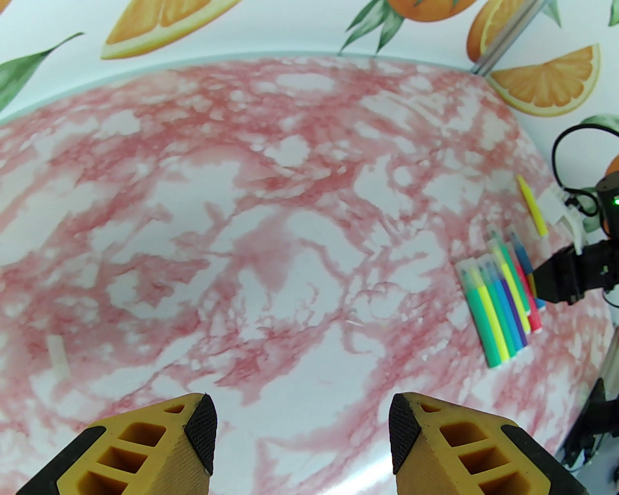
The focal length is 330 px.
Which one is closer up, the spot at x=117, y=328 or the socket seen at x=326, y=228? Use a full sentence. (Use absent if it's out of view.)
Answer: absent
Which one's further back, the pink marbled tabletop seen at x=271, y=207 or the spot at x=204, y=74? Use a full sentence. (Use absent if it's out of view.)
Answer: Of the pink marbled tabletop seen at x=271, y=207 and the spot at x=204, y=74, the one with the larger depth is the spot at x=204, y=74.
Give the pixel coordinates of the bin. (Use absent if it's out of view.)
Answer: absent
Estimate the distance between the camera and the blue marker seen at x=521, y=252. Use a full sentence. (Use absent if it's out of view.)
Answer: The depth of the blue marker seen at x=521, y=252 is 379 millimeters.
